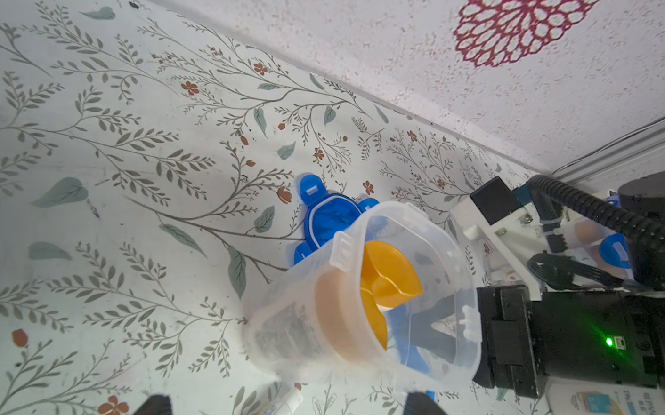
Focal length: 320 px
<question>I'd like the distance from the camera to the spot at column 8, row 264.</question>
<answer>161 millimetres</answer>
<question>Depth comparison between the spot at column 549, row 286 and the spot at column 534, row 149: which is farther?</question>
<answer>the spot at column 534, row 149</answer>
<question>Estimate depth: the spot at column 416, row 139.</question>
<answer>462 millimetres</answer>
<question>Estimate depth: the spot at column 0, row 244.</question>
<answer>163 millimetres</answer>
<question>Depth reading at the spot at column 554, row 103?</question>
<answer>596 millimetres</answer>
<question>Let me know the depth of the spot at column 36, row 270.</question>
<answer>167 millimetres</answer>
